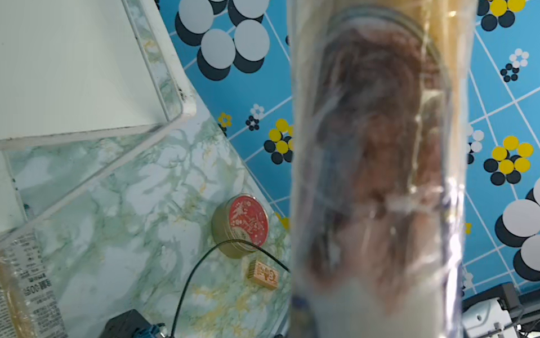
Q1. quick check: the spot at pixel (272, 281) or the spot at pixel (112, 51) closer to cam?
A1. spot at pixel (112, 51)

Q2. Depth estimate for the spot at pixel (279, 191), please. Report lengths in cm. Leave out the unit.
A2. 89.8

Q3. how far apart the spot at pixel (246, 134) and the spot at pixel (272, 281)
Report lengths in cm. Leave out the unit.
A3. 29.3

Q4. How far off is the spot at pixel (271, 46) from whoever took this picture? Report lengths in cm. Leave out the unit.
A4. 76.7

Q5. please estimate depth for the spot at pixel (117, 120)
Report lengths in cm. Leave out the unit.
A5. 24.7

